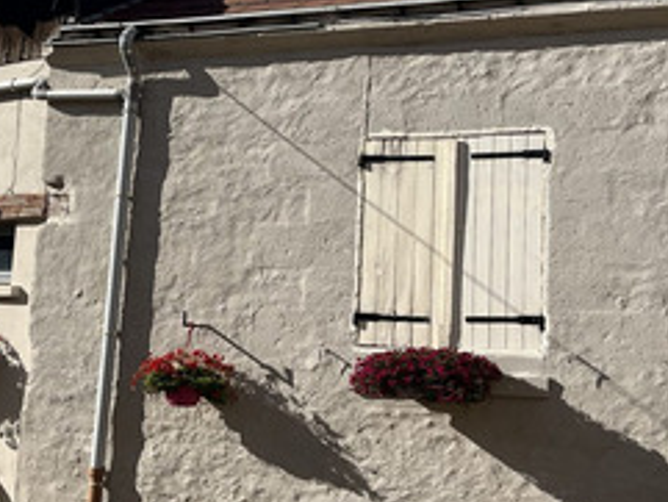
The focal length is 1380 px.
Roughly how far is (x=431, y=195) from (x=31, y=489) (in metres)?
3.24

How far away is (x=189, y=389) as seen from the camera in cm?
839

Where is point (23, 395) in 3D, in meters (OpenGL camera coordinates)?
(-2.10, -0.98, -9.19)

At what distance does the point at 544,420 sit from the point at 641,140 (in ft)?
5.50

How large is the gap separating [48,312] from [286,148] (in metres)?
1.96

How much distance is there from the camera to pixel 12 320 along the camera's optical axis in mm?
9426

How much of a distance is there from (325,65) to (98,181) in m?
1.74

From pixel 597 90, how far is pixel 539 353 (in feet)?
5.12

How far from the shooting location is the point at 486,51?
8453 mm

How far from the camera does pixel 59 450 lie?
893 centimetres

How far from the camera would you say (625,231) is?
7934 millimetres

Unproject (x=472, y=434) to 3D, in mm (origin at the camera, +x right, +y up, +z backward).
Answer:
(780, -1042, -8035)

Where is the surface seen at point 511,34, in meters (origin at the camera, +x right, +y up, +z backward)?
(1.06, 1.31, -8.39)

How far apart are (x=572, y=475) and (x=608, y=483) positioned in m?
0.20

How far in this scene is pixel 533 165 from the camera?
27.0 feet

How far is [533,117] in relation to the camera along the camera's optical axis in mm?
8269

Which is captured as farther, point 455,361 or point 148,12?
point 148,12

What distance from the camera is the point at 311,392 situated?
8439 millimetres

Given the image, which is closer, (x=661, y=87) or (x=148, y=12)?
(x=661, y=87)

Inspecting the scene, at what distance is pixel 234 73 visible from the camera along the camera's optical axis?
355 inches
